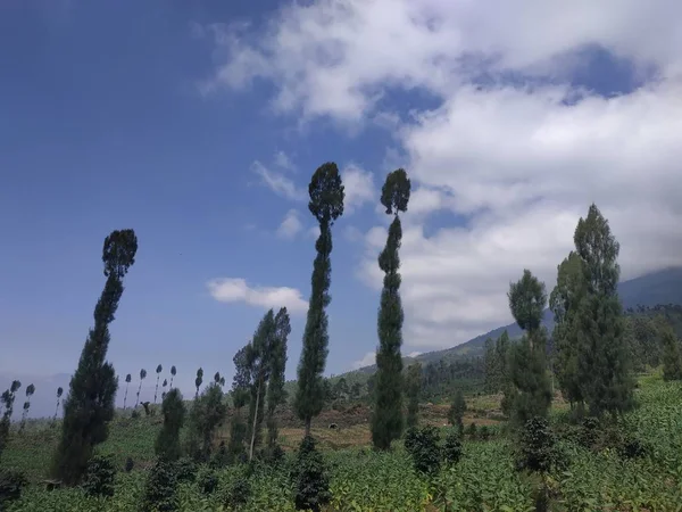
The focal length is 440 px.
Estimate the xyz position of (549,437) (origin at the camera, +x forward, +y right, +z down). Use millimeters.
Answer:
(11016, 5178, 4501)

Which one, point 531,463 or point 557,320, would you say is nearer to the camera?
point 531,463

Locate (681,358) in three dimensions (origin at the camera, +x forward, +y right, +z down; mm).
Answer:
(43875, 33661, 10171)

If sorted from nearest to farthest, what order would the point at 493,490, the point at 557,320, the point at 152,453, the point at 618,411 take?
the point at 493,490 → the point at 618,411 → the point at 557,320 → the point at 152,453

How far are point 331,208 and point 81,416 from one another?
18.8 m

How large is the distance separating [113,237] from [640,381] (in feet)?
186

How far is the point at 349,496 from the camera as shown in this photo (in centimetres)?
1170

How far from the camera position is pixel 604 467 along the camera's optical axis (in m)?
12.3

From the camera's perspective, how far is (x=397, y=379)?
2345cm

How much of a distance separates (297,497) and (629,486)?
8.06 m

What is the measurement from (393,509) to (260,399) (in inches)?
993

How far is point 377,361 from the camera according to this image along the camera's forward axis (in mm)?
24234

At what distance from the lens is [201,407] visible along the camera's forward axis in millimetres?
38594

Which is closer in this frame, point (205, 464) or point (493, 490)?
point (493, 490)

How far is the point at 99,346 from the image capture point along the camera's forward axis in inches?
1074

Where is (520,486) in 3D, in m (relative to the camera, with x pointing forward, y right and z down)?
(10.17, 4.10, 5.28)

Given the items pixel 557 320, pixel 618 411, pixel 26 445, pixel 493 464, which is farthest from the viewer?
pixel 26 445

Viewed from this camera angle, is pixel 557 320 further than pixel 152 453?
No

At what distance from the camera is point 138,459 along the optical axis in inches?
1773

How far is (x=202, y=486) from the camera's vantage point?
614 inches

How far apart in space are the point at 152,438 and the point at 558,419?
5287 centimetres

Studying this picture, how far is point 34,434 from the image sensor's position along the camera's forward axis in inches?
3007

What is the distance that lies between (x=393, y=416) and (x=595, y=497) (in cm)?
1387
